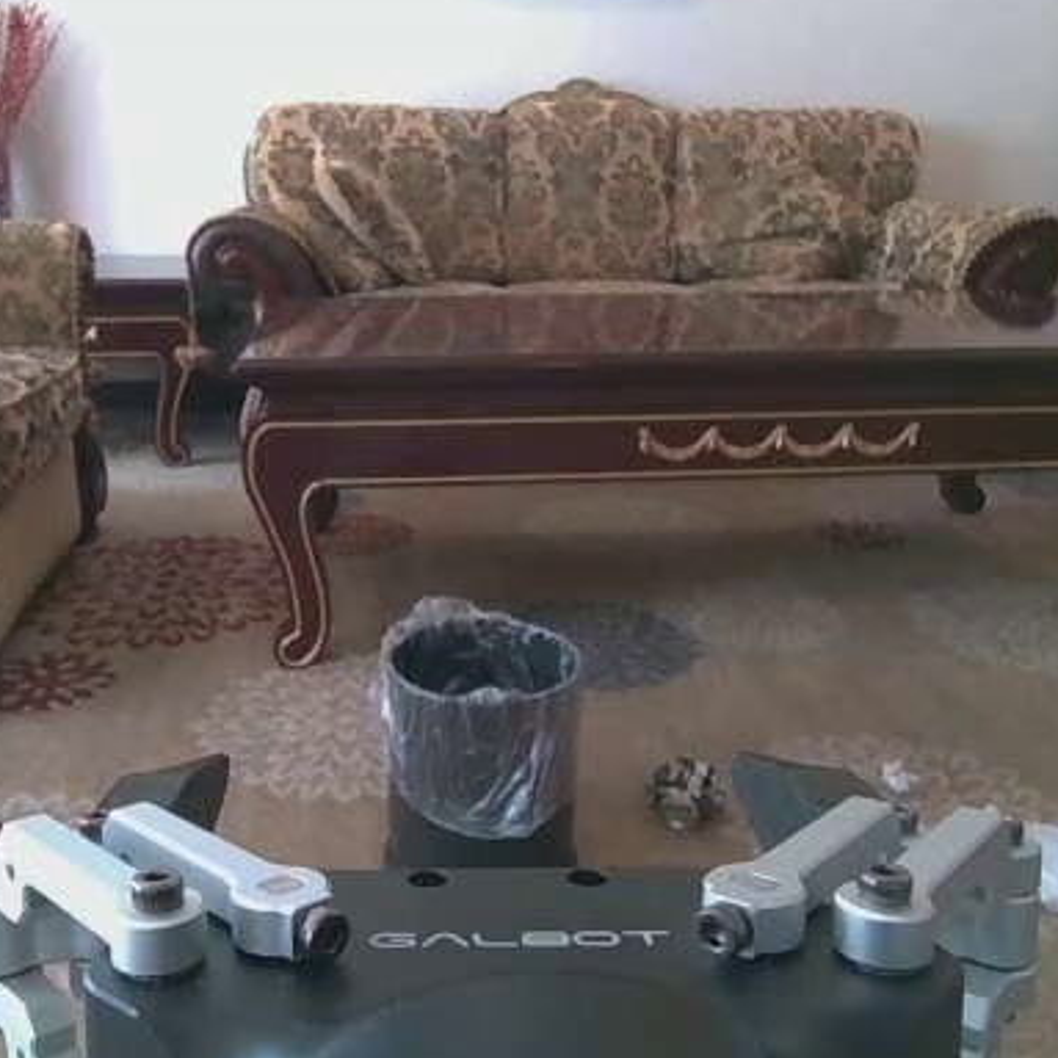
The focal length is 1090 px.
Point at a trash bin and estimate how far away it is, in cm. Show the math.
Location: (512, 788)
Edges: (388, 733), (575, 733)
Span in the image = 575 - 388 = 187 px
Real span: about 19.9 cm
Distance = focal length * real span / span in the image = 1090 * 19.9 / 187 = 116.0 cm
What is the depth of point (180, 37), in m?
3.359
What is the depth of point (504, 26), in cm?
341.7
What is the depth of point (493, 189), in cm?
327.5
